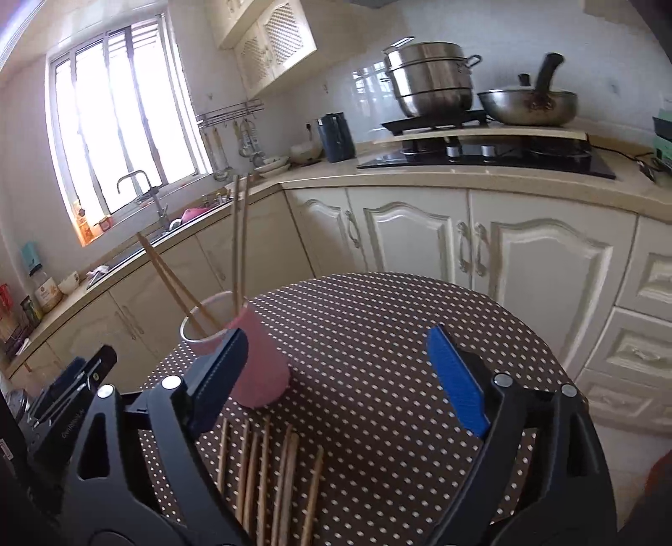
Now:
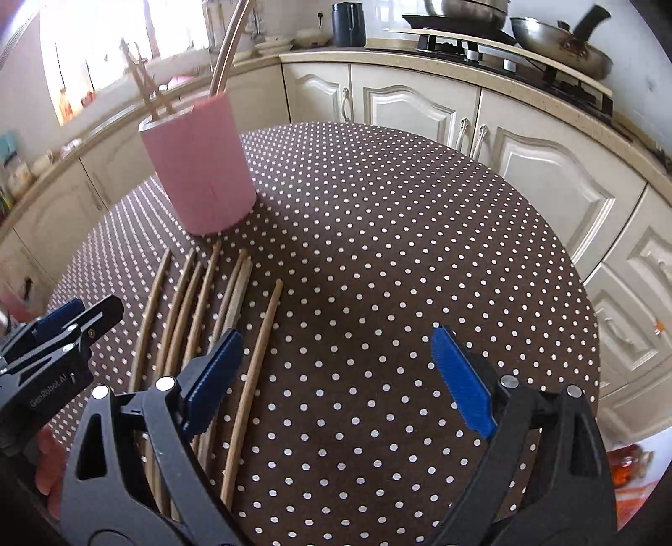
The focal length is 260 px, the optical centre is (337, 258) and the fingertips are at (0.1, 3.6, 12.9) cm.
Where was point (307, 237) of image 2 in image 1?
[336, 409]
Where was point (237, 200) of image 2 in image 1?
[275, 378]
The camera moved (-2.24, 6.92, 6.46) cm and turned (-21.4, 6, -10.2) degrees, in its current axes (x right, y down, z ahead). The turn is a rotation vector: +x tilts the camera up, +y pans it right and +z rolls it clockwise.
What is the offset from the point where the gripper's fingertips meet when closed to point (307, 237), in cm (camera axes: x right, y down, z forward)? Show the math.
Same point in image 1: (336, 409)
Lens distortion: too large to triangulate
Depth by eye ≈ 19.9 cm
Right of the camera = (x - centre x) · depth / focal length = (307 - 337) · 19.9 / 260 = -2.3 cm
Down from the camera = (y - centre y) · depth / focal length = (237 - 258) · 19.9 / 260 = -1.6 cm
Offset = (right, down, depth) - fingertips = (-2.3, -1.6, 19.9) - (0.1, 3.6, 12.9) = (-2.4, -5.2, 7.0) cm
Between the fingers? no
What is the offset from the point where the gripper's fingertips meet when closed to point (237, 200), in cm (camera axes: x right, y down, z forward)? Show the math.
Same point in image 1: (275, 378)
Lens distortion: too large to triangulate
Depth by eye ≈ 20.8 cm
Right of the camera ≈ -8.7 cm
Down from the camera ≈ -5.0 cm
Offset = (right, down, depth) - fingertips = (-8.7, -5.0, 20.8) - (0.1, 3.6, 12.9) = (-8.8, -8.6, 7.9) cm
Between the fingers? no
